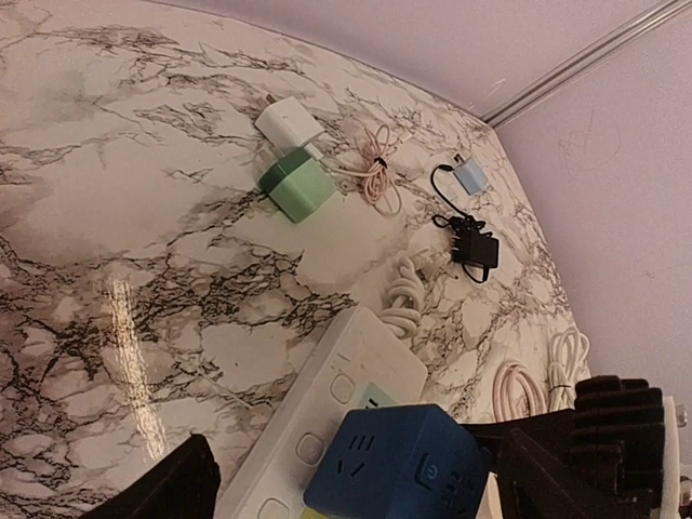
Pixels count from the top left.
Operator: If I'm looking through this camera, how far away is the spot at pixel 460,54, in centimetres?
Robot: 52.6
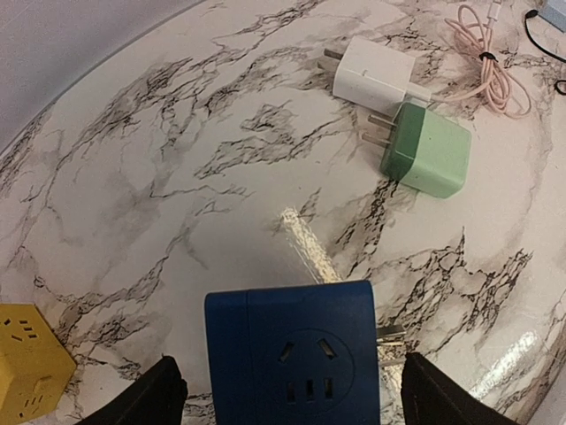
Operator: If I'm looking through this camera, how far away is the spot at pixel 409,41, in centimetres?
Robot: 19.2
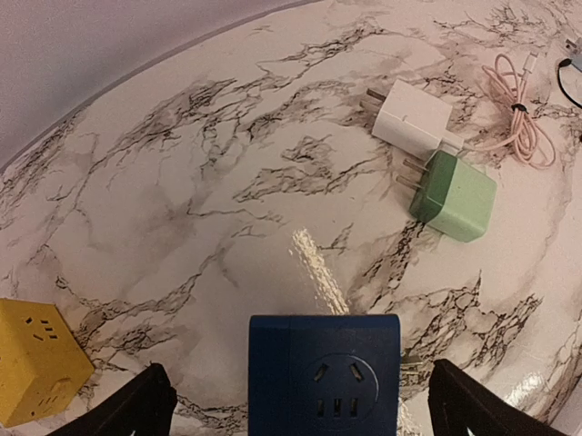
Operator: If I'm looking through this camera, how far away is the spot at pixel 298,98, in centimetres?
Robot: 21.0
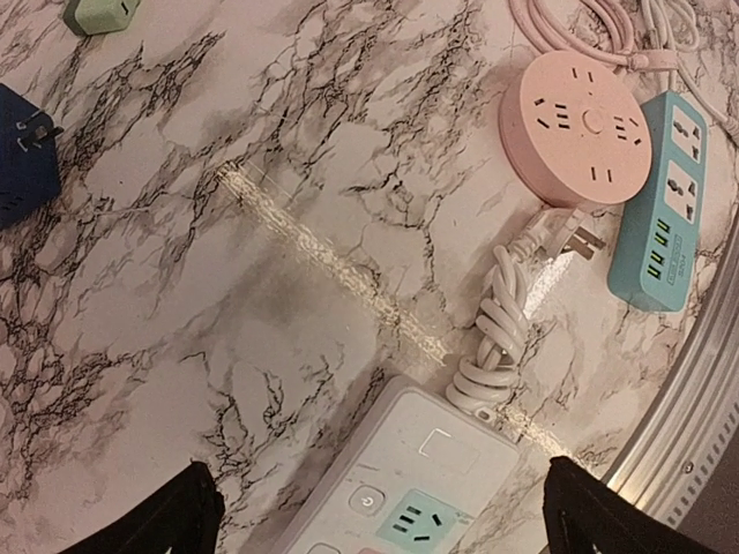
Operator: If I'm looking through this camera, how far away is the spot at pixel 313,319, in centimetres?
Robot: 19.9
